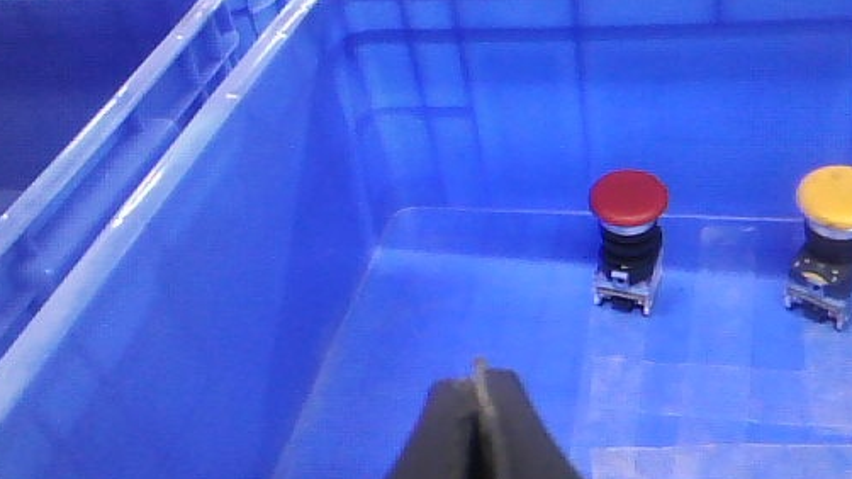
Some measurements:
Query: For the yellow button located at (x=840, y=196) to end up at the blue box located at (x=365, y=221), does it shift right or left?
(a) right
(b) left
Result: b
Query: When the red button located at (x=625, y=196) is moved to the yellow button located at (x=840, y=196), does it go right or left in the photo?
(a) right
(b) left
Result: a
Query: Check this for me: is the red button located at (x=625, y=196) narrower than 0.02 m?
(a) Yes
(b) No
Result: b
